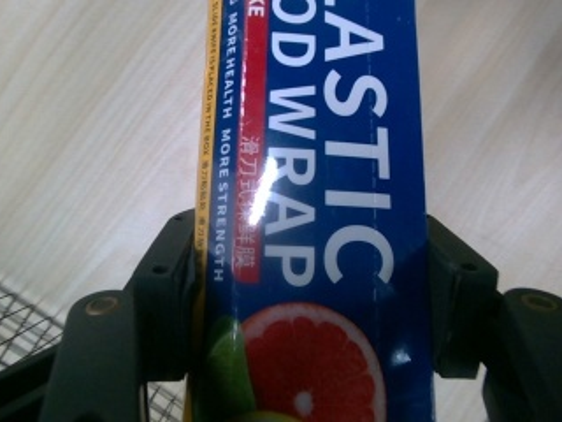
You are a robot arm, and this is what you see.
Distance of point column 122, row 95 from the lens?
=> About 22.9 centimetres.
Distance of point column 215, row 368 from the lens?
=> About 7.4 centimetres.
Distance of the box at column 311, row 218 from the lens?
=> About 8.1 centimetres.
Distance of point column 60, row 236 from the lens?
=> About 22.6 centimetres.
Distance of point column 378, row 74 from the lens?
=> About 9.3 centimetres.
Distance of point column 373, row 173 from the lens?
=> About 8.6 centimetres.
